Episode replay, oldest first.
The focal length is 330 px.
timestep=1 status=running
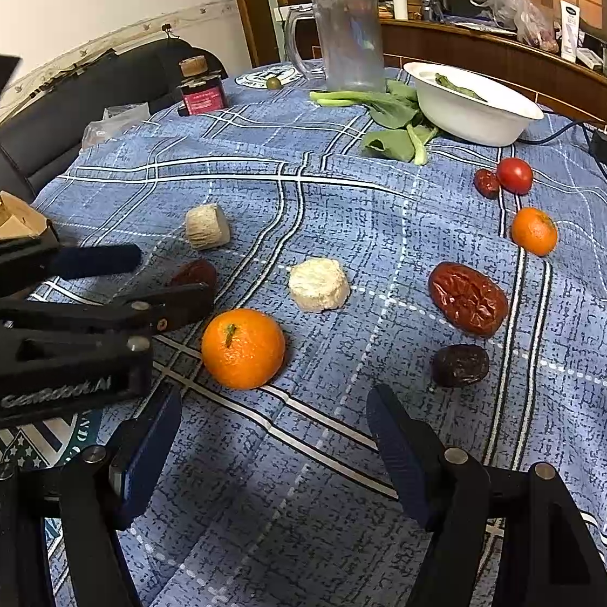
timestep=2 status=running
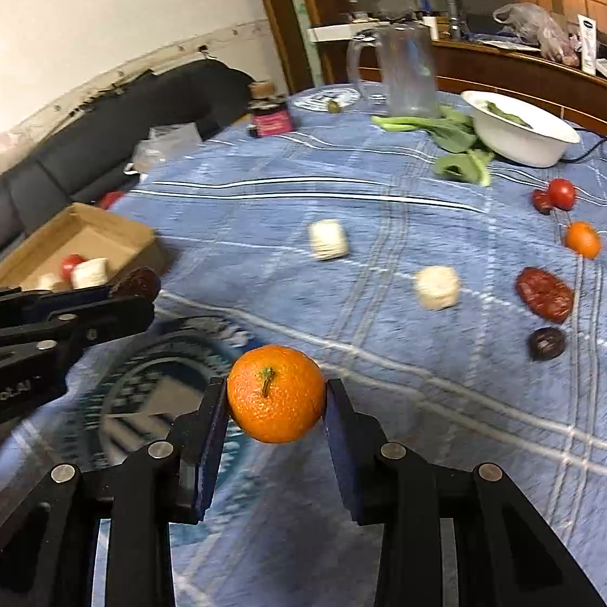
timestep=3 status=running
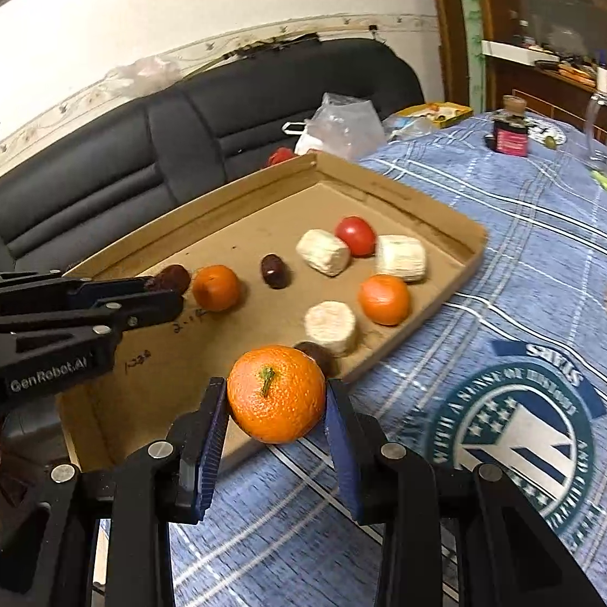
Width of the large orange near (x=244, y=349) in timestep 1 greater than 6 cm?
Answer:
No
